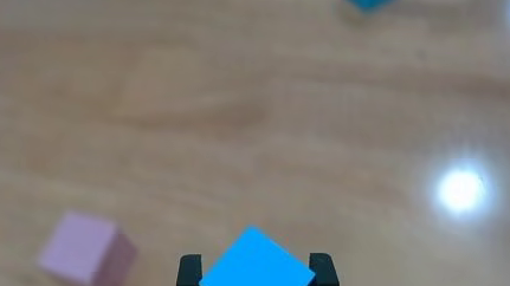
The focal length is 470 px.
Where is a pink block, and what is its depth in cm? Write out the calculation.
Pixel: (88, 252)
Edges: (53, 233), (126, 270)
Apparent size = sqrt((126 - 53)^2 + (270 - 233)^2) = 82 px
Real size: about 4.0 cm
Distance = focal length * real size / apparent size = 470 * 4.0 / 82 = 22.9 cm
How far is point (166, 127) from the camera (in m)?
0.293
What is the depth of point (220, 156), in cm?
27.2
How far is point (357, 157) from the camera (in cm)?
25.4
